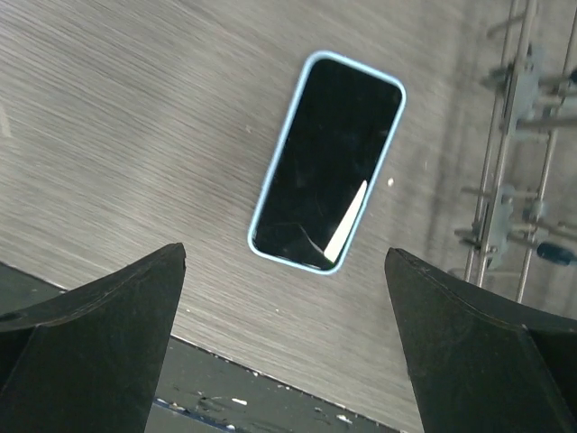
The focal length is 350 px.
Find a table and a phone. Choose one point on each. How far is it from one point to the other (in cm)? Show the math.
Table: at (135, 108), depth ≈ 24.6 cm
Phone: at (326, 162), depth ≈ 25.6 cm
Offset in the image plane ≈ 14.0 cm
Depth offset = 25.6 − 24.6 = 1.0 cm
Straight-line distance = √(offset in the image plane² + depth offset²) = √(14.0² + 1.0²) = 14.0 cm
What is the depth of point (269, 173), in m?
0.257
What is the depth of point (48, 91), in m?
0.240
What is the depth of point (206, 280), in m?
0.277
